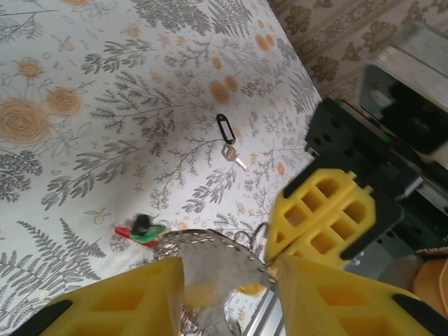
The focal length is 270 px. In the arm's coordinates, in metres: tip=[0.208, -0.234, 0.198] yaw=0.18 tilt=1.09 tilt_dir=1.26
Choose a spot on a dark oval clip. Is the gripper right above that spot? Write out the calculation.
Dark oval clip: at (222, 128)
Spot straight below the gripper: (79, 286)
Gap right in the picture ≈ 0.144 m
Gap up in the picture ≈ 0.212 m
Picture right, in the arm's axes = (cos(yaw), sin(yaw)) = (cos(0.18), sin(0.18)) = (0.984, 0.179)
Picture up, in the arm's axes = (-sin(yaw), cos(yaw)) = (-0.179, 0.984)
Move = gap right * picture right + gap up * picture up = 0.144 * (0.984, 0.179) + 0.212 * (-0.179, 0.984) = (0.104, 0.234) m
Goal = tip + move = (0.208, -0.234) + (0.104, 0.234) = (0.312, 0.000) m
Length of the move = sqrt(0.104^2 + 0.234^2) = 0.256 m
Lined up (within 0.02 m)? 0.256 >= 0.02, so no
